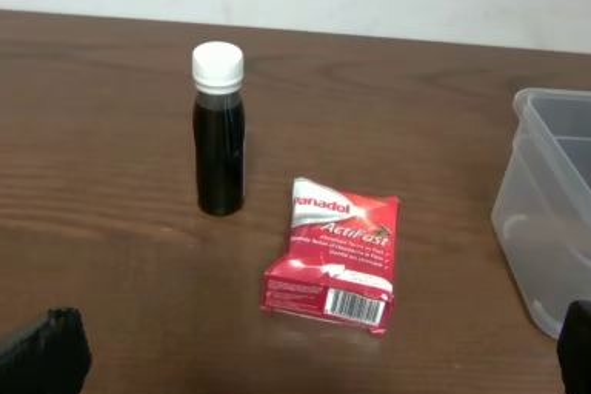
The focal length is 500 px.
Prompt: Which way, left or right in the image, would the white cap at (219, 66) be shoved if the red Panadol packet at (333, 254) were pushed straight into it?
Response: left

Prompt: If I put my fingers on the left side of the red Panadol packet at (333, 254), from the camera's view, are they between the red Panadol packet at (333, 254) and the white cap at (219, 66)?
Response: yes

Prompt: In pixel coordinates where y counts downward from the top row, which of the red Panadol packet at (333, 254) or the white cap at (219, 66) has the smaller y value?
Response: the white cap

